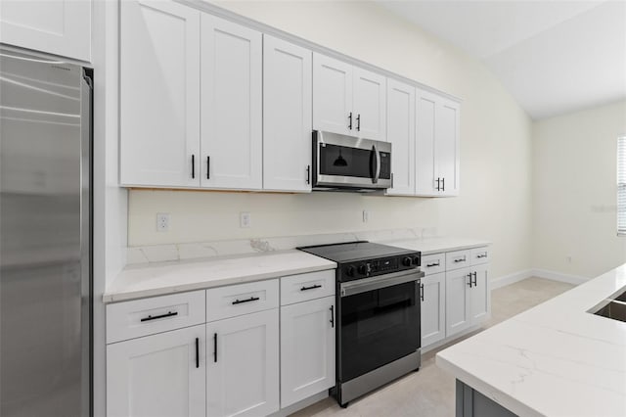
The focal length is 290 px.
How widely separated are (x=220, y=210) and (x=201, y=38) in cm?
113

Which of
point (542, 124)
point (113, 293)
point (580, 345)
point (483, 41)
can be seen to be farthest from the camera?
point (542, 124)

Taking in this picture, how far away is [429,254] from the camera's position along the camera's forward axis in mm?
2441

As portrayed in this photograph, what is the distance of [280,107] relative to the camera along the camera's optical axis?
2.03 m

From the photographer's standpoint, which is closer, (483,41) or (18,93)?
(18,93)

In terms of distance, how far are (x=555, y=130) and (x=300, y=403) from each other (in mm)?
5758

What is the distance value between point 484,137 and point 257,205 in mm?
3619

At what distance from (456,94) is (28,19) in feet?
13.4

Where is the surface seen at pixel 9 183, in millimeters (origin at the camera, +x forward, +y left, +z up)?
(1015, 1073, 88)

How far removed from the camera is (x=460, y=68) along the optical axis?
12.7 feet

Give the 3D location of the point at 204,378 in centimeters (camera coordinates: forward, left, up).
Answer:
(148, 56, -87)

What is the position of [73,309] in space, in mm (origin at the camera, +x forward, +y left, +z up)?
(1137, 947, -401)

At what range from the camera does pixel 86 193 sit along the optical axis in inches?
47.5

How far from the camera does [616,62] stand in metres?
3.62

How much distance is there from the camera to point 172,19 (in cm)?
168

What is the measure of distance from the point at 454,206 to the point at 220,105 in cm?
320

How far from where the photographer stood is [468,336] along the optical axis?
295 centimetres

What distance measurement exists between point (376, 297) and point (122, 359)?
1.49 metres

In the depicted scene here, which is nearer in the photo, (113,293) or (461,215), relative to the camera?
(113,293)

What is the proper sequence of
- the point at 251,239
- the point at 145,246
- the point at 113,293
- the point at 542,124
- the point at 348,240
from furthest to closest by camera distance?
the point at 542,124 → the point at 348,240 → the point at 251,239 → the point at 145,246 → the point at 113,293

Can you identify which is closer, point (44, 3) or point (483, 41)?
point (44, 3)

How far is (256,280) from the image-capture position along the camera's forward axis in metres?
1.61

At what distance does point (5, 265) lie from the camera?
100 cm
